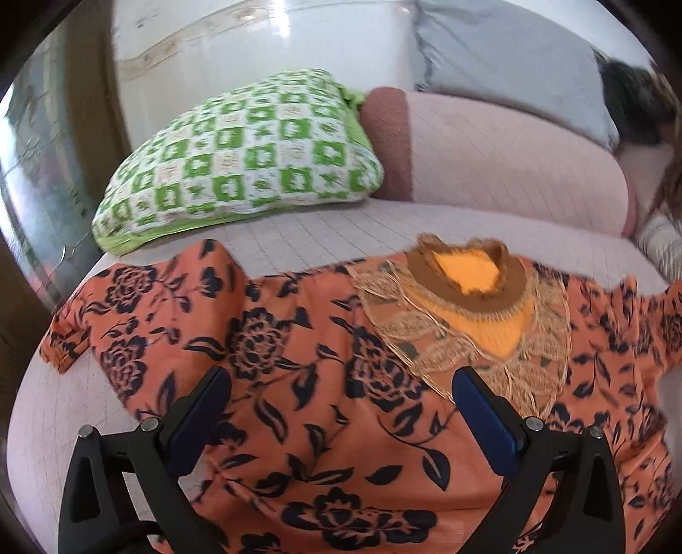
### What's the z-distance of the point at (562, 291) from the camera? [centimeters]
23.6 centimeters.

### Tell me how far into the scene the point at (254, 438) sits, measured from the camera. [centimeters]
14.0 centimeters.

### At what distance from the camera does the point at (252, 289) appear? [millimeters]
250 millimeters.

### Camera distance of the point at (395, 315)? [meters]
0.226 meters.

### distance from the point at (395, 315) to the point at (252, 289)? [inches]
5.5 inches.

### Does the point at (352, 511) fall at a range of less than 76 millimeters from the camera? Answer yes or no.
No.

